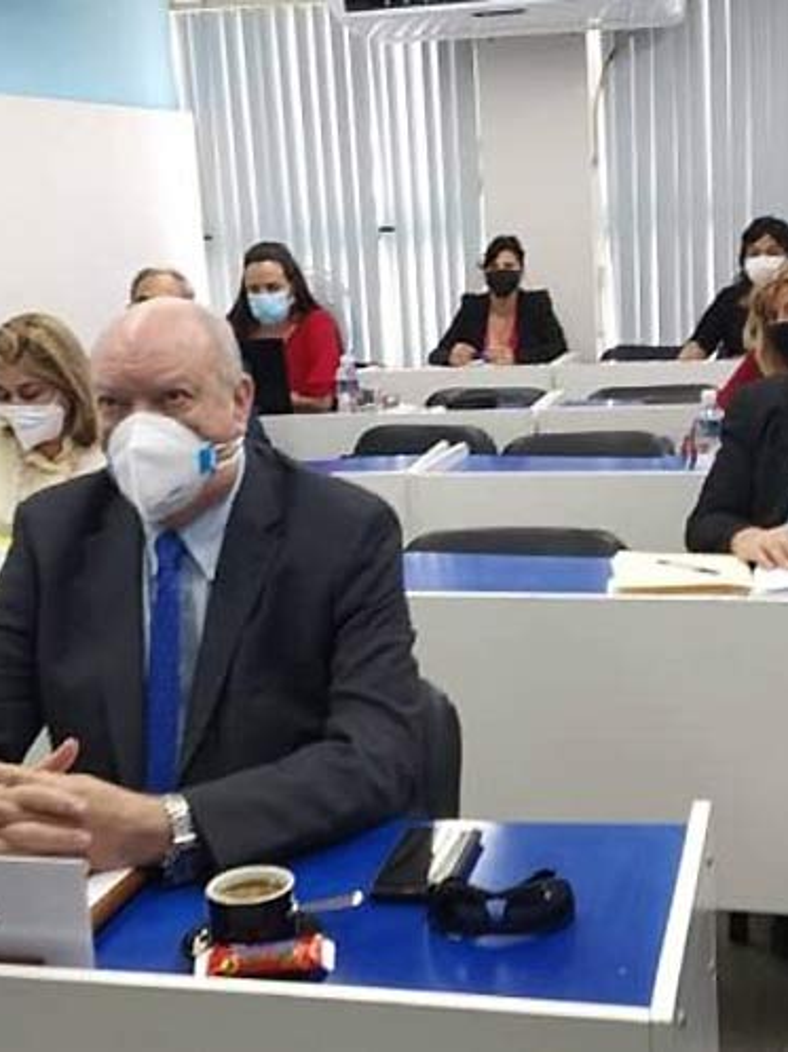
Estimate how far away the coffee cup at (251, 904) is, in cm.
138.7
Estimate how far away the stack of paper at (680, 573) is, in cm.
269.5
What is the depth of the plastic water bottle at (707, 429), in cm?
416.4
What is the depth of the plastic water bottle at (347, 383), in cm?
538.3
